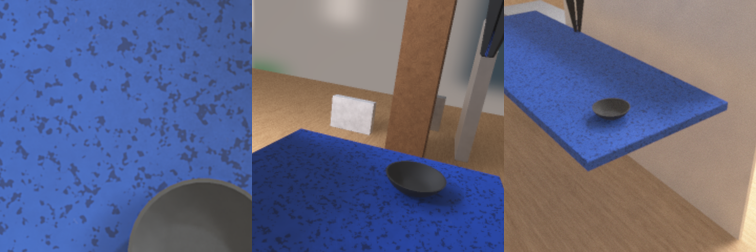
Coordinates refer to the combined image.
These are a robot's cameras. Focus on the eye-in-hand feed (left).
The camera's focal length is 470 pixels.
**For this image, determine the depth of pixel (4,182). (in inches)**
14.5

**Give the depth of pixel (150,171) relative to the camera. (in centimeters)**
38.1

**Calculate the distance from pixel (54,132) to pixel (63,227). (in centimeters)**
7.6

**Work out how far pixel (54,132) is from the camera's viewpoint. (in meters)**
0.379

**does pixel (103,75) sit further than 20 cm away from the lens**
yes

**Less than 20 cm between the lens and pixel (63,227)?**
no

